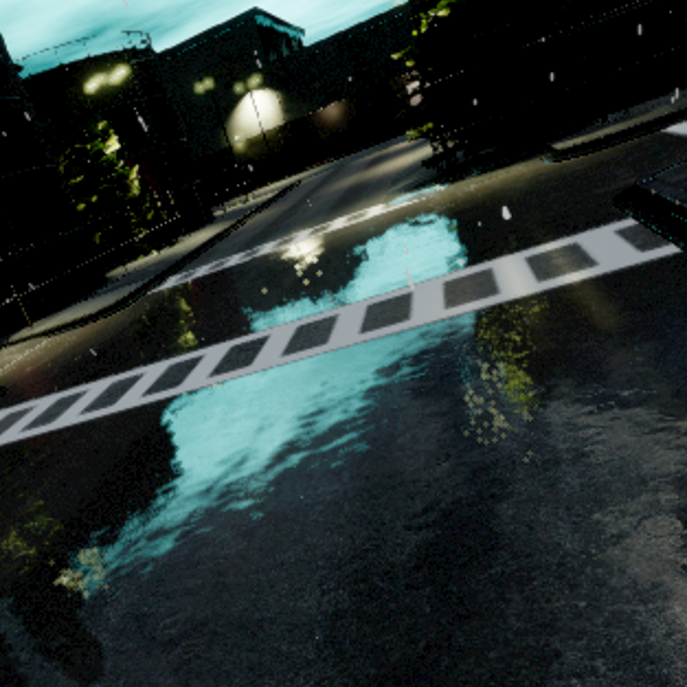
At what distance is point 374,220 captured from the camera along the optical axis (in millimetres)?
24761

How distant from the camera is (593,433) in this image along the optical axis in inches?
252

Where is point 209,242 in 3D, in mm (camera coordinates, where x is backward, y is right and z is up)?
(-38061, -7176, 5067)

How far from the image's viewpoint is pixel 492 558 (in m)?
5.03

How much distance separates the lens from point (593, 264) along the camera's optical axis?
11449 millimetres

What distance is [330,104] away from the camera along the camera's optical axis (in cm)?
8044

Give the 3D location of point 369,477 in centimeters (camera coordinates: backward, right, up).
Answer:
(-684, 25, -133)

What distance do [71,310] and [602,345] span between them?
82.7 ft

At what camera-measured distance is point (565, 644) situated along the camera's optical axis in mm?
4030

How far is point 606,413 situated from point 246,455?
396 centimetres

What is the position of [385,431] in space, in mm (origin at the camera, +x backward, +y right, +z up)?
(-7811, 438, -995)

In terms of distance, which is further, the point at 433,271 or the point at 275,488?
the point at 433,271

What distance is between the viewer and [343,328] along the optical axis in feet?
41.6

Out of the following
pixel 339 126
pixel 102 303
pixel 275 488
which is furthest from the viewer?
pixel 339 126

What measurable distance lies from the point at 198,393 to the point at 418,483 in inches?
241

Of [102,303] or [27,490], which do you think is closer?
[27,490]

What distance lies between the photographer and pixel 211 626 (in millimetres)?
5125

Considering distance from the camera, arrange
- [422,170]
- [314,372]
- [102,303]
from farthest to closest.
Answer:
[422,170]
[102,303]
[314,372]

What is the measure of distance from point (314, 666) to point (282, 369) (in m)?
7.30

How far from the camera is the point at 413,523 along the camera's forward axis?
5786 millimetres

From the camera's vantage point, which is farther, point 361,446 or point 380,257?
point 380,257

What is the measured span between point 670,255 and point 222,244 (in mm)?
27660

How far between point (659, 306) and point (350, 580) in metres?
5.55
